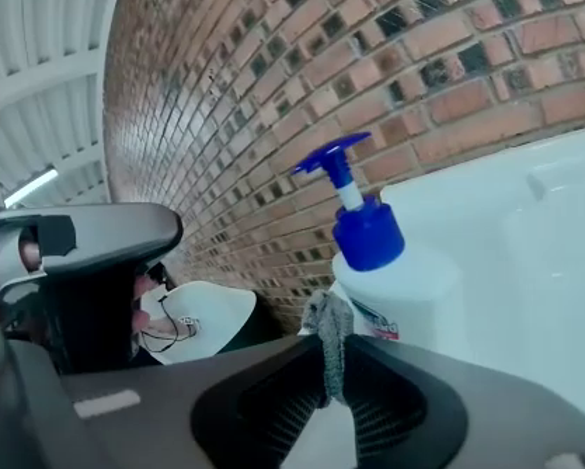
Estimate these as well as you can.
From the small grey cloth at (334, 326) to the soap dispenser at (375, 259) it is 4.5 cm.
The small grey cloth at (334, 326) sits 10.2 cm from the camera.
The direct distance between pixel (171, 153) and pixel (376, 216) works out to 112.0 cm.
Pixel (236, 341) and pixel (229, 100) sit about 86.6 cm from each other.
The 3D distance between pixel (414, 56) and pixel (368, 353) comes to 42.9 cm.
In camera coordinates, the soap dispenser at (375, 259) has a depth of 8.1 cm.
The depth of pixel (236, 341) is 83.3 cm.
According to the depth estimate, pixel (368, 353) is 7.7 cm from the camera.
